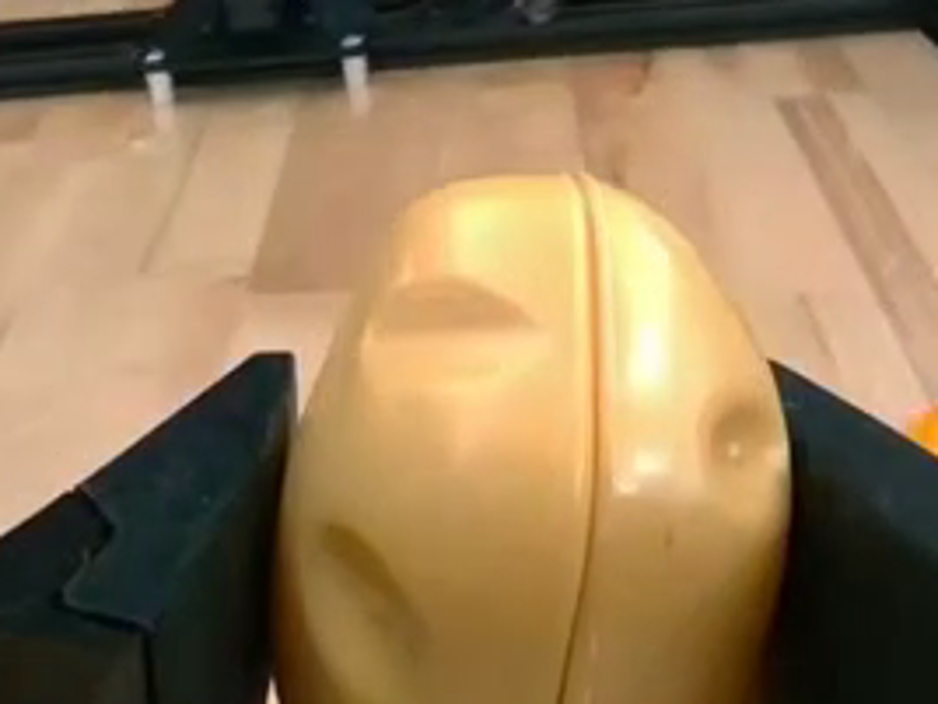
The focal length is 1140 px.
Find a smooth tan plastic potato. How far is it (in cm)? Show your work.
Pixel: (540, 478)
Edges: (285, 504), (789, 504)
Size in the image = 789 - 285 = 504 px
Actual size ~ 3.4 cm
Depth = focal length * actual size / size in the image = 1140 * 3.4 / 504 = 7.7 cm
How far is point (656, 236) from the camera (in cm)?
8.2
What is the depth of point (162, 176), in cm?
54.5
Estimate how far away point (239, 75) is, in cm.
61.8
